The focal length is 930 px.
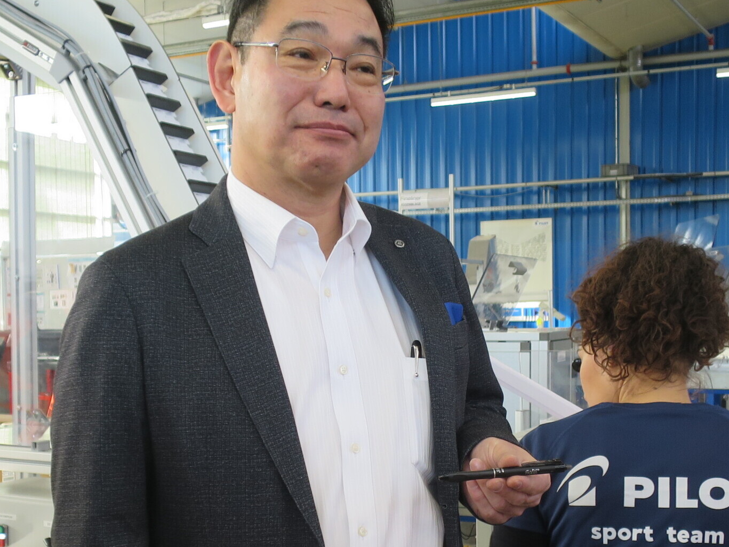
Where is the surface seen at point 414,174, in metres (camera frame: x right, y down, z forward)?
(0.77, -1.50, 14.11)

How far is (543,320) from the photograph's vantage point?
7.90m

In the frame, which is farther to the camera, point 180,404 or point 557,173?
point 557,173

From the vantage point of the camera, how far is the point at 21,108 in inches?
123

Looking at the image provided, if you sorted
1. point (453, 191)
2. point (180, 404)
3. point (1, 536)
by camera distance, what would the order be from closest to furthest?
point (180, 404) → point (1, 536) → point (453, 191)

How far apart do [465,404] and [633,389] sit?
0.42 meters

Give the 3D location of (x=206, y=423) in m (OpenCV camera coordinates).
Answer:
(-0.17, 0.16, 0.98)

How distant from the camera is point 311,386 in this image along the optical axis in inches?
41.6

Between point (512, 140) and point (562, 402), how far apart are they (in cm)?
1158

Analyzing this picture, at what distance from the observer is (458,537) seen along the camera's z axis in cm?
116

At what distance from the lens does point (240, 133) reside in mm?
1116

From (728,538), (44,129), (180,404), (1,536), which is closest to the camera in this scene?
(180,404)

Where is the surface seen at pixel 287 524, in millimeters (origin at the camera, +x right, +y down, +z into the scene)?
(-83, 269, 990)

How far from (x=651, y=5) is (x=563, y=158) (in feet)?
9.23

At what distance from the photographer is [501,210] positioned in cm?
1350

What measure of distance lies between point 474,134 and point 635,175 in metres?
2.55

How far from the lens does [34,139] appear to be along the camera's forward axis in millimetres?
3122

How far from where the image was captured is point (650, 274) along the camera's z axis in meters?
1.63

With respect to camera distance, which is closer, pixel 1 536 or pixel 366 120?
pixel 366 120

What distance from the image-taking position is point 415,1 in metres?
13.2

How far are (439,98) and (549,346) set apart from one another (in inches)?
315

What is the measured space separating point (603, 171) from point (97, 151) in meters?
10.7

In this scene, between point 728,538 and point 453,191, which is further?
point 453,191
